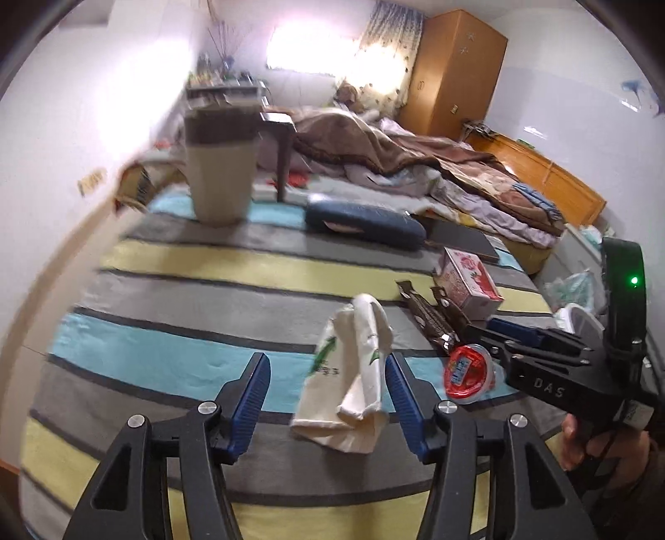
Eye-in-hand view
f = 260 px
1. what depth is the crumpled white packet near (x=353, y=374) at
A rough figure will do. Use a full sentence.
In camera coordinates, the crumpled white packet near (x=353, y=374) has a depth of 5 in.
2. In this picture, how far from the camera is the spot at (x=379, y=463)? A rough figure will do. Use a full sentence.
From the viewpoint of this photo, the spot at (x=379, y=463) is 5 in away.
3. What's the difference between how far the spot at (x=141, y=282) is and how far the spot at (x=269, y=478) is from the camera? A rough figure will do. Use a full sentence.
Along the optical axis, the spot at (x=141, y=282) is offset behind the spot at (x=269, y=478) by 3 in.
4. How far is it from the crumpled white packet near (x=353, y=374) over to the spot at (x=269, y=478)? A rough figure will do. Use a full sentence.
The segment joining the crumpled white packet near (x=353, y=374) and the spot at (x=269, y=478) has a length of 3 in.
5. How far does the spot at (x=280, y=477) lie from the point of view of this shot? A rough figure will do. Use a full sentence.
Along the camera's viewing axis, the spot at (x=280, y=477) is 4 in out.
6. Could you estimate how far the spot at (x=479, y=284) is from the camera? A rough figure will do. Use a full sentence.
From where the picture was taken, the spot at (x=479, y=284) is about 9 in away.
7. How much distance separates the camera from the spot at (x=285, y=104)? A rough figure will do. Use a full sentence.
The camera is separated from the spot at (x=285, y=104) by 82 in.
